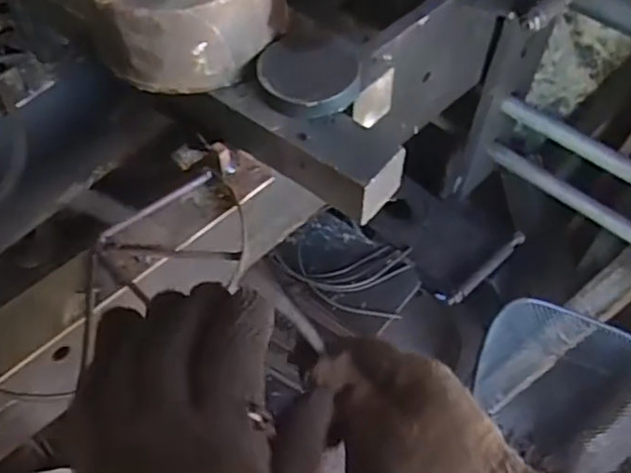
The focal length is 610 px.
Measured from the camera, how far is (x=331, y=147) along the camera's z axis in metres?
0.465

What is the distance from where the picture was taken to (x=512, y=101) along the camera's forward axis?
84.6cm

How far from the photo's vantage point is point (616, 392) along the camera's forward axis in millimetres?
1060

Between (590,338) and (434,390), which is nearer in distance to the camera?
(434,390)

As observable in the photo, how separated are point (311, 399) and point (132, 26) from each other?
30.5 centimetres

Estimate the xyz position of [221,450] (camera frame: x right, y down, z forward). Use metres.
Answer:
(-0.037, 0.083, 0.237)

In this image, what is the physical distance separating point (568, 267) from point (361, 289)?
1.513 feet

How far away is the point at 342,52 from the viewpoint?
0.499 metres

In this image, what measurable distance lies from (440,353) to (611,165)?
57.0 cm

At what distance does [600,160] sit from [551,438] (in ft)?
1.939

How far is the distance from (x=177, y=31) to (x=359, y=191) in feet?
0.580

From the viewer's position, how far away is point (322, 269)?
1093 mm

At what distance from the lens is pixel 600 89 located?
111.5cm

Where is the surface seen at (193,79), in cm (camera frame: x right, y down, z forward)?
(-9.7, -12.3, 47.8)

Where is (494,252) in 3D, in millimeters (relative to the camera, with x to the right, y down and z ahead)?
(318, 29, 1114)

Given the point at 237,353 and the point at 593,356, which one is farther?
the point at 593,356

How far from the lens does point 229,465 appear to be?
0.236m

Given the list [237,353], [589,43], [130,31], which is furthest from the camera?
[589,43]

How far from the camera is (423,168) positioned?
4.064 ft

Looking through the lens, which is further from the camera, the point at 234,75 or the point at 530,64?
the point at 530,64

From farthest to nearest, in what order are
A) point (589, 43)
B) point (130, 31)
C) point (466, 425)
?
point (589, 43) → point (130, 31) → point (466, 425)

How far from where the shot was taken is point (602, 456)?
1.094 metres

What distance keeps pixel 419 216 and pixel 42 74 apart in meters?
0.769
